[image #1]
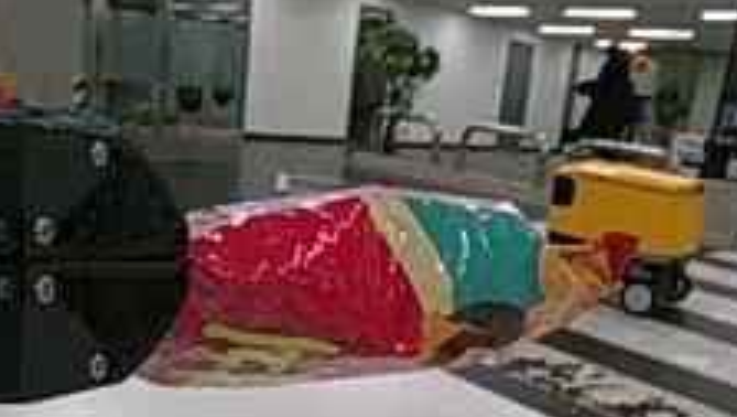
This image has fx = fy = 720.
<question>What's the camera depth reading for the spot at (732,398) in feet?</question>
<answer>8.4 feet</answer>
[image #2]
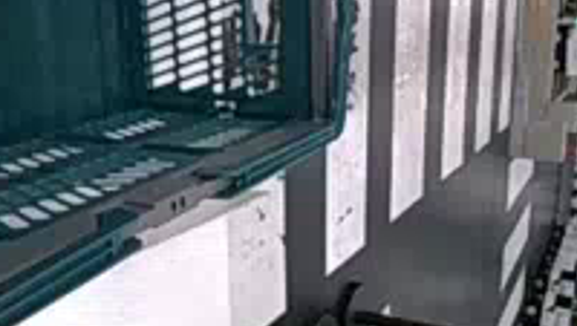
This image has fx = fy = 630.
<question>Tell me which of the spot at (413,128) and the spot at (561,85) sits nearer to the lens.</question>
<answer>the spot at (413,128)</answer>
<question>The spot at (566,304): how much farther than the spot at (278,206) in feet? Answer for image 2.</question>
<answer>22.4 feet</answer>
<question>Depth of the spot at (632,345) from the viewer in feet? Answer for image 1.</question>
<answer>10.1 feet</answer>
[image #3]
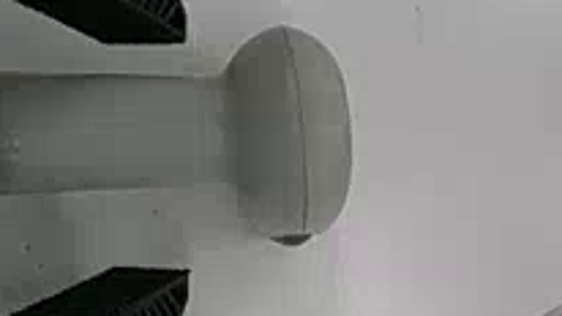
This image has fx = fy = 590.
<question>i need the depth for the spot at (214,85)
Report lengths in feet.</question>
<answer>0.7 feet</answer>
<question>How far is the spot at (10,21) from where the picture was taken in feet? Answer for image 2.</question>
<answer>1.2 feet</answer>
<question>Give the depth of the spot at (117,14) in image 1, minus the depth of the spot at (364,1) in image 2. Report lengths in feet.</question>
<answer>21.9 feet</answer>
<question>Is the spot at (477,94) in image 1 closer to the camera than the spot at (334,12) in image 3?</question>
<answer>no</answer>
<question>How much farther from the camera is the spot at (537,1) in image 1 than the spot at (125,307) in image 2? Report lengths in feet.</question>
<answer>31.0 feet</answer>
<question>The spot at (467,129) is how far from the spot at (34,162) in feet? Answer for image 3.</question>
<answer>0.7 feet</answer>
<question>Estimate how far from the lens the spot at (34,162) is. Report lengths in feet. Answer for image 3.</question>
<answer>0.6 feet</answer>
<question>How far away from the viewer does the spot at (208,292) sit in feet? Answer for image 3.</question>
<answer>0.7 feet</answer>
